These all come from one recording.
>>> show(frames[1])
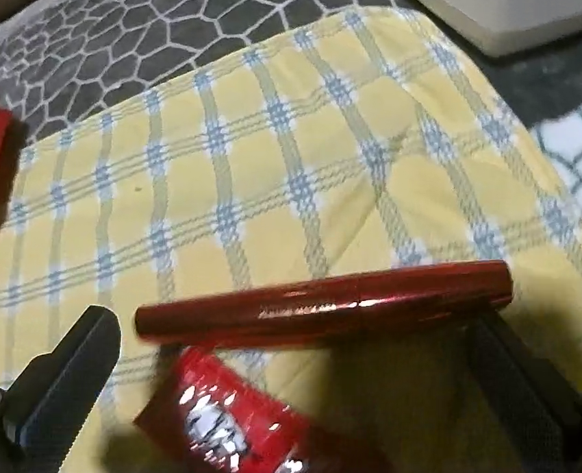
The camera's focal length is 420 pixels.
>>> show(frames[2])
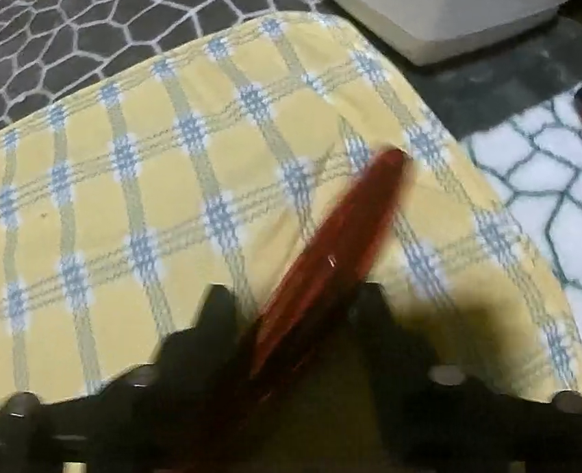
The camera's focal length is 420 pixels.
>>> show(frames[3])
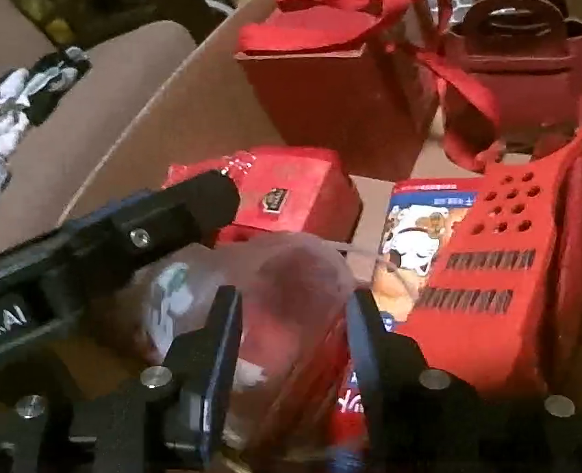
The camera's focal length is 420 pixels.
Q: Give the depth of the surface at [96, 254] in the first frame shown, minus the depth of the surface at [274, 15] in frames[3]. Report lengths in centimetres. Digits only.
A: -10.8
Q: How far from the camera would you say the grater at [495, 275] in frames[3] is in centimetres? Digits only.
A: 13.3
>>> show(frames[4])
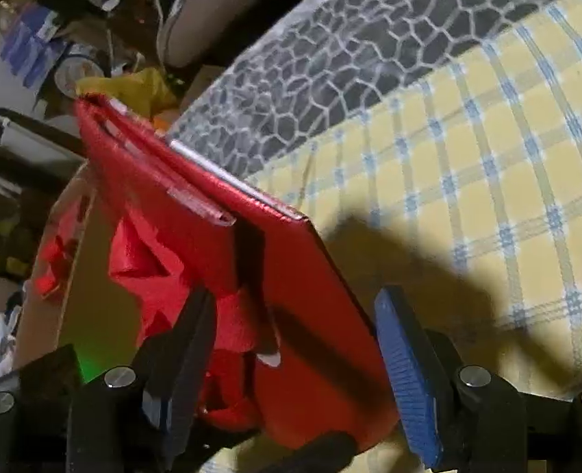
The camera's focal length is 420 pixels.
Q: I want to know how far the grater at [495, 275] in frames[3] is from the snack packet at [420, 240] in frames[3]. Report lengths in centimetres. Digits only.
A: 5.8
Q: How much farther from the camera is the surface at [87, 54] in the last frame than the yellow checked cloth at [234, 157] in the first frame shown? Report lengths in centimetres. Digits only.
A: 130.0
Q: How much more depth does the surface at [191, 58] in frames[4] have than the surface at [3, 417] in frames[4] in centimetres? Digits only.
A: 103.4
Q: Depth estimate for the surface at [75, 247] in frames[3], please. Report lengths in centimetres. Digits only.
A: 8.8
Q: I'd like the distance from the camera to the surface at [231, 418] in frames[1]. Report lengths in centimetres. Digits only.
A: 12.1
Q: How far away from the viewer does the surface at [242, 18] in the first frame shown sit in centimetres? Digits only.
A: 22.6
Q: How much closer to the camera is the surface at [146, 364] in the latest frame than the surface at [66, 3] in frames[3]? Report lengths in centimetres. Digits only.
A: 89.7
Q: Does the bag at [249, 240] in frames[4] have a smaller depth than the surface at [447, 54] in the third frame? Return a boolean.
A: True
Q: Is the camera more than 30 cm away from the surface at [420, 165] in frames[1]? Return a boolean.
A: False
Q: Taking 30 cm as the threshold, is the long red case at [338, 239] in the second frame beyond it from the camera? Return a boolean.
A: False
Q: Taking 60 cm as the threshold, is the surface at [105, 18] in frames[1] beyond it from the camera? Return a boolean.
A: False
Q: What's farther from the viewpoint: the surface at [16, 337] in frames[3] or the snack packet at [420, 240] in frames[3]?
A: snack packet at [420, 240] in frames[3]
